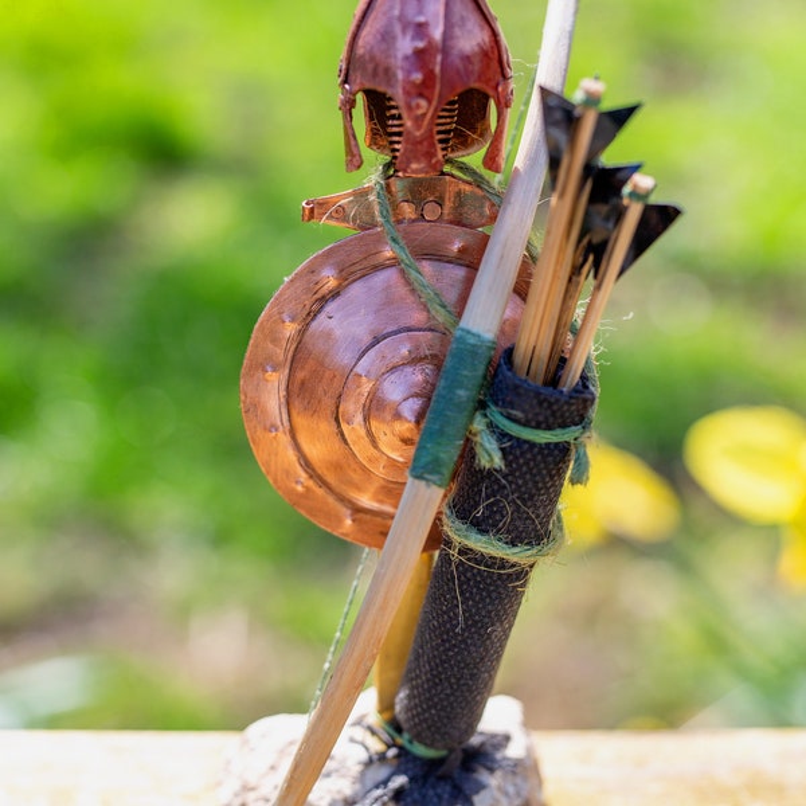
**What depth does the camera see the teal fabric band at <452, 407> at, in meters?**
Approximately 0.25 m.

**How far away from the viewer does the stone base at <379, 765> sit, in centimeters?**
Approximately 29 cm.

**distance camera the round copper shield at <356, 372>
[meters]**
Approximately 0.26 m.

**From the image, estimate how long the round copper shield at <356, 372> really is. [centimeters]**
Approximately 5 cm.

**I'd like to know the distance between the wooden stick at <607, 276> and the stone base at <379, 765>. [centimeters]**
Approximately 10 cm.

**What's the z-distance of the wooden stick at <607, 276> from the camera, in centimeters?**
Approximately 24 cm.

